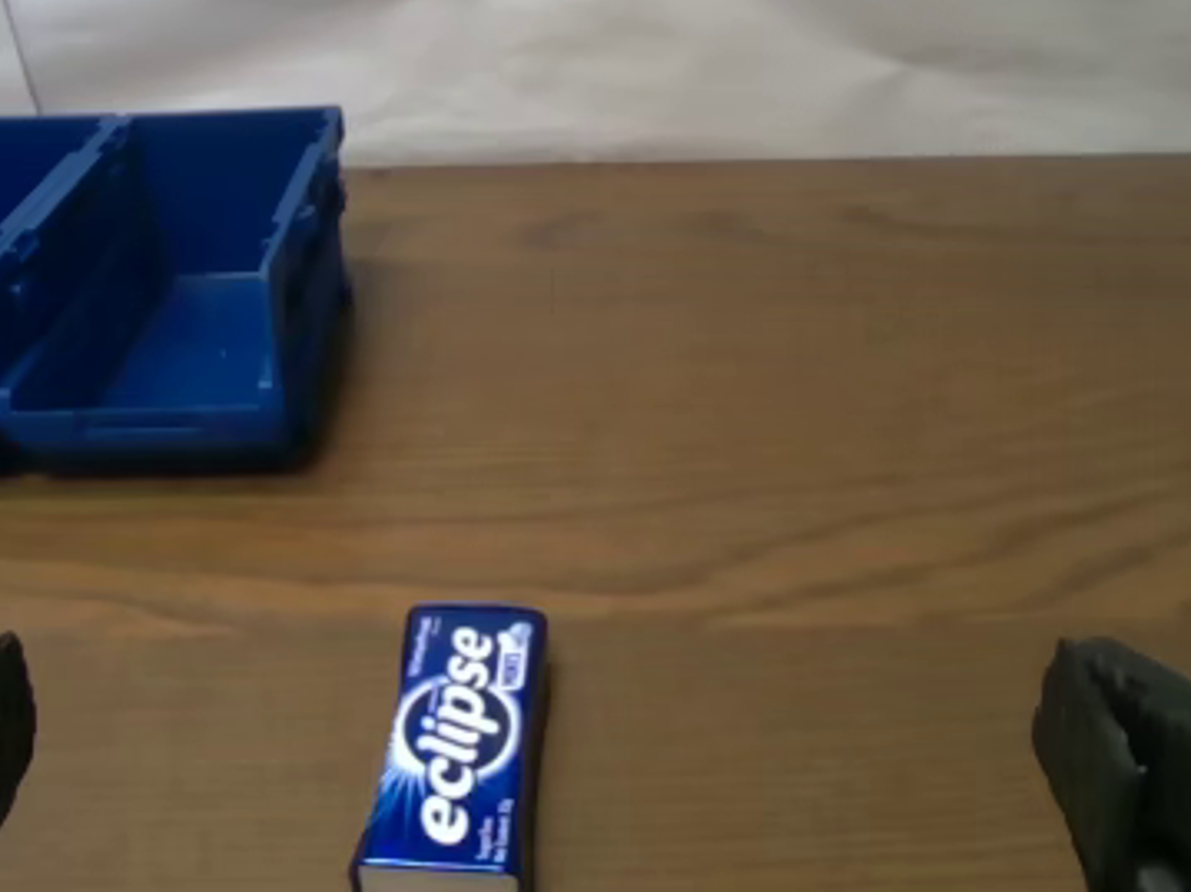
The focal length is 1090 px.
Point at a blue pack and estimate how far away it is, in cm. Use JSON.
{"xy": [452, 824], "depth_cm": 24.7}
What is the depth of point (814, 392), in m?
0.424
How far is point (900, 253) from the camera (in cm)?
51.8
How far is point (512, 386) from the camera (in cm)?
43.3
